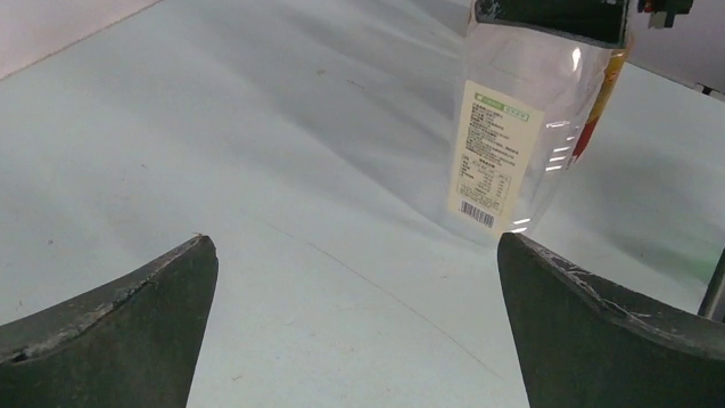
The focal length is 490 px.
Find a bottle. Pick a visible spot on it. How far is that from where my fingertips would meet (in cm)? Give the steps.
Where the fingertips would meet: pixel (352, 245), depth: about 14.9 cm
Bottle: pixel (533, 72), depth: about 27.4 cm
Forward = object depth - fingertip depth = 27.4 - 14.9 = 12.5 cm
Right of the fingertips: about 9.9 cm
Down from the fingertips: about -8.2 cm
Straight-line distance = sqrt(forward^2 + right^2 + down^2) = sqrt(12.5^2 + 9.9^2 + (-8.2)^2) = 17.9 cm
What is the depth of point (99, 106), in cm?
52.7
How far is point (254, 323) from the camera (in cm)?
37.4
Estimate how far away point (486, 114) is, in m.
0.310
